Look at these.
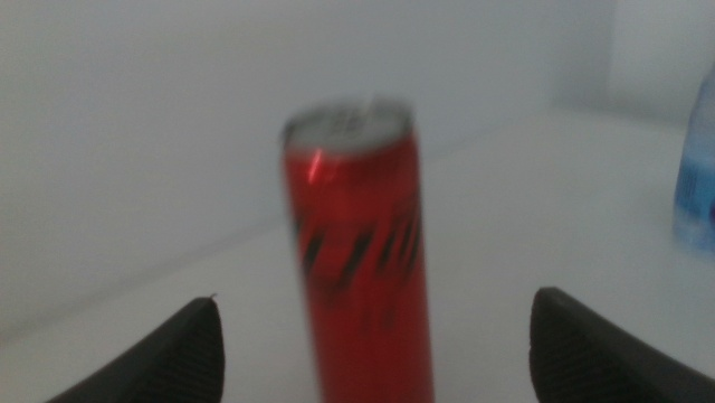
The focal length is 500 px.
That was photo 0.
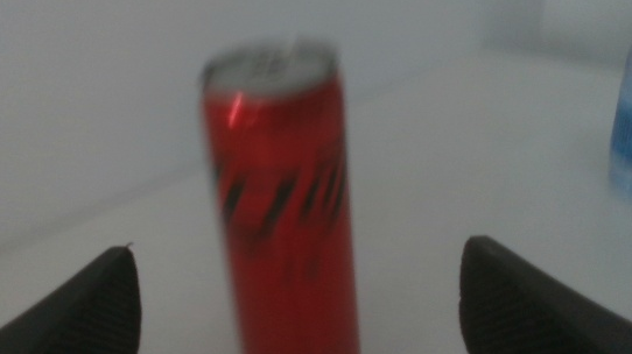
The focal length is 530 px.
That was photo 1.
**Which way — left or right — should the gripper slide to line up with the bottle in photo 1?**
Right.

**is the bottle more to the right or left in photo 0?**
Right.

